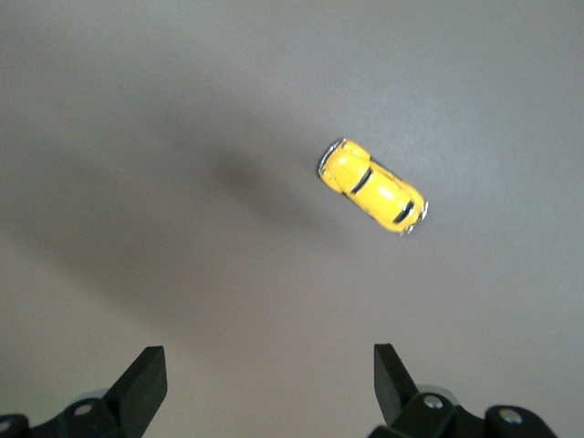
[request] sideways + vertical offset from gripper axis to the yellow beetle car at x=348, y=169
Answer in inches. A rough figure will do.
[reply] 2 in to the right, then 3 in up
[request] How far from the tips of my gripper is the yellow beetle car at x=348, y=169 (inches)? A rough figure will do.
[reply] ~7 in
